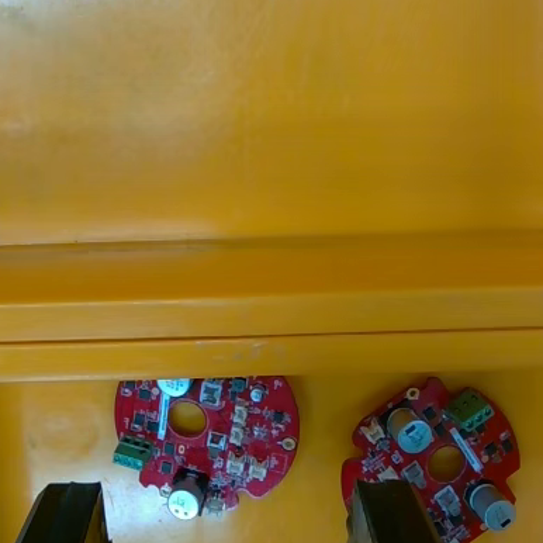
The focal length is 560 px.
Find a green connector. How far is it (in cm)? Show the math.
Pixel: (134, 453)
Edges: (116, 447), (150, 458)
Apparent size = √((150 − 116)² + (458 − 447)²) = 36 px
True size ≈ 1.7 cm
Depth = focal length × true size ÷ apparent size = 560 × 1.7 ÷ 36 = 26.4 cm
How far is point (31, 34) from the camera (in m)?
0.234
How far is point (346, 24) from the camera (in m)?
0.231
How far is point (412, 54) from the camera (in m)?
0.233
